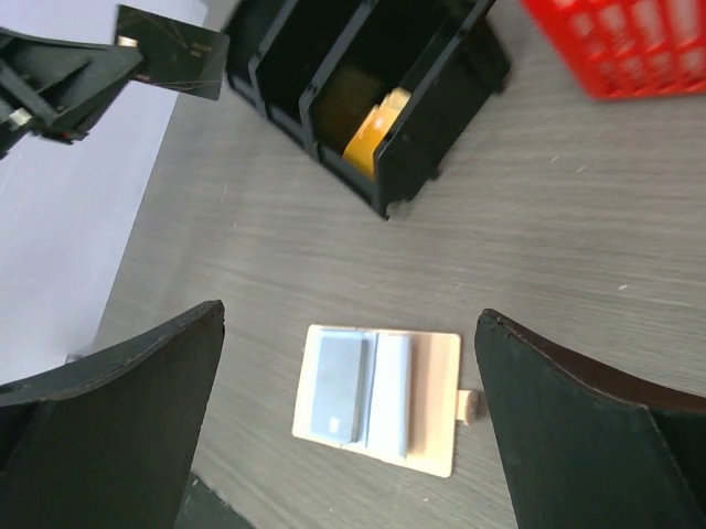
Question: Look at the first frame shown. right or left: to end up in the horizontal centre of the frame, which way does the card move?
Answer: Right

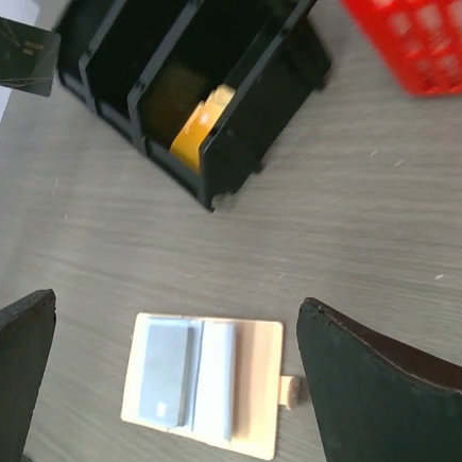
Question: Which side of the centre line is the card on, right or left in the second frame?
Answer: Left

